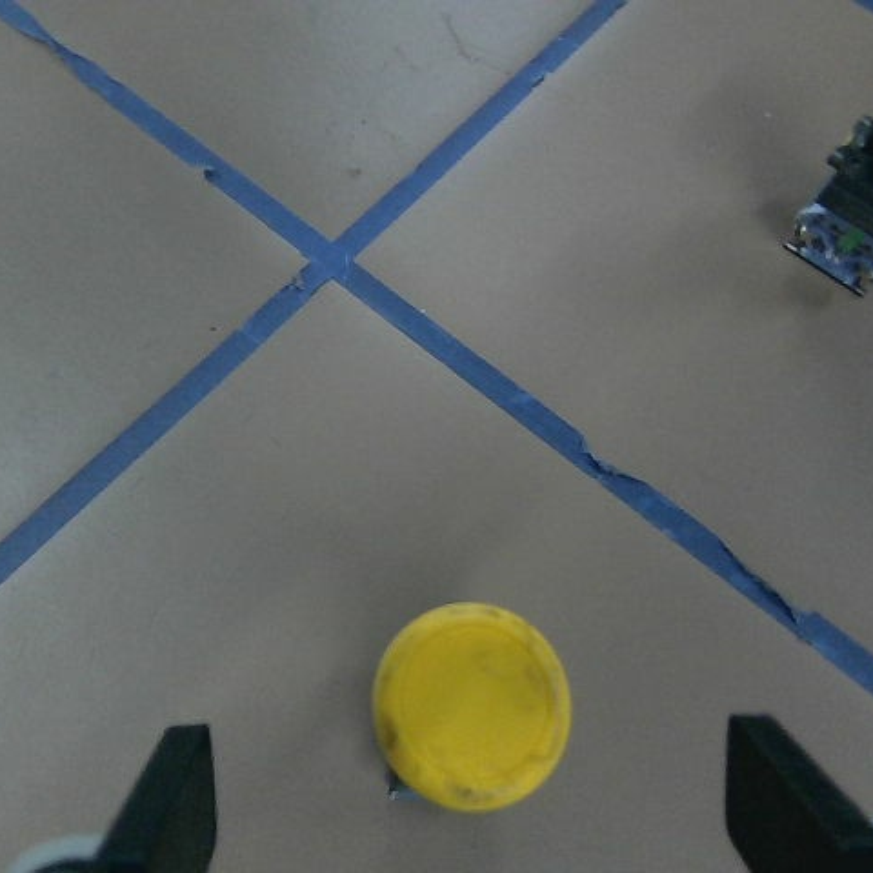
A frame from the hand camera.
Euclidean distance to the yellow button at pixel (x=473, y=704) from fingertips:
3 cm.
